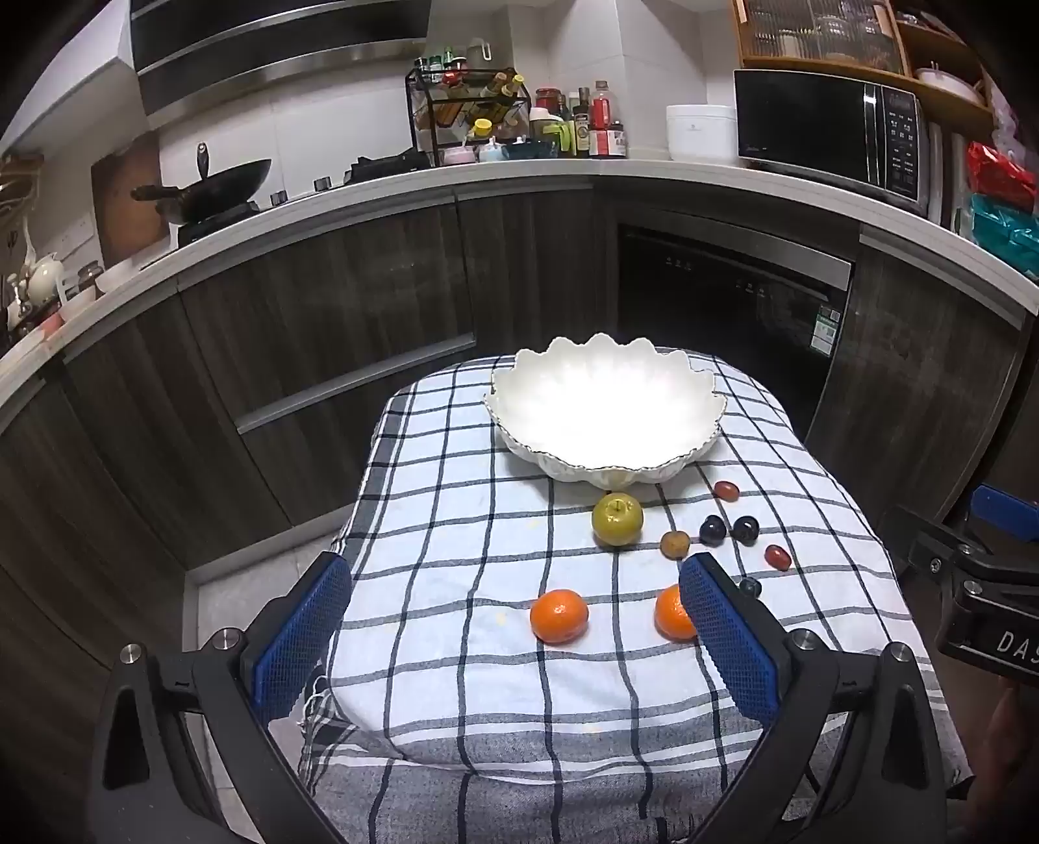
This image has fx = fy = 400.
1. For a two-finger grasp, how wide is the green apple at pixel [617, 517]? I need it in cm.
4.6 cm or so.
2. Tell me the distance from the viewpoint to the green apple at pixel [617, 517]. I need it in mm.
Its depth is about 336 mm.
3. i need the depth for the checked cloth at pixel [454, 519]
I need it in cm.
Roughly 39.8 cm from the viewpoint.
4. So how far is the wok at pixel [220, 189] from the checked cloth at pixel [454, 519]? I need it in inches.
I'd say 34.4 in.
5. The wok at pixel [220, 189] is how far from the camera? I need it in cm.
Depth: 55.8 cm.
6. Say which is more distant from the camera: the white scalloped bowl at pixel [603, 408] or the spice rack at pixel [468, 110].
The spice rack is further away.
